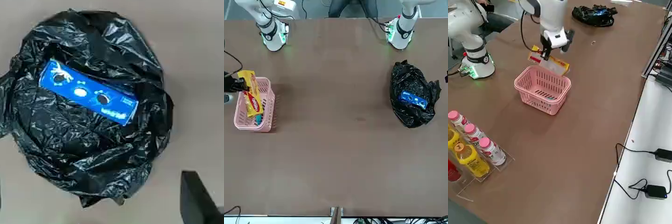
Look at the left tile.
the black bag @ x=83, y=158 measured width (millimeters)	334
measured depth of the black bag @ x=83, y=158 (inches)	25.1
